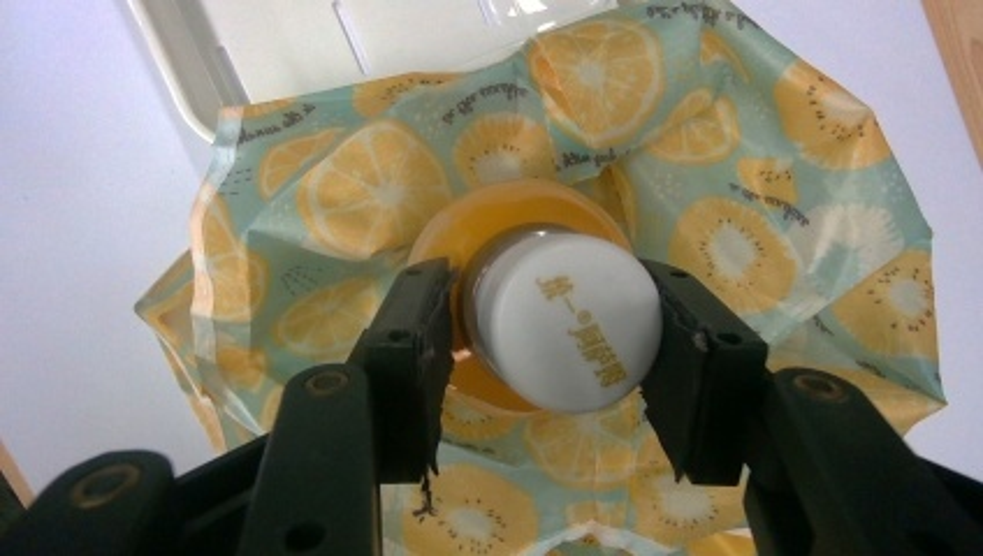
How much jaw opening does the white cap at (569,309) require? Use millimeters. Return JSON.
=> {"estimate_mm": 33}
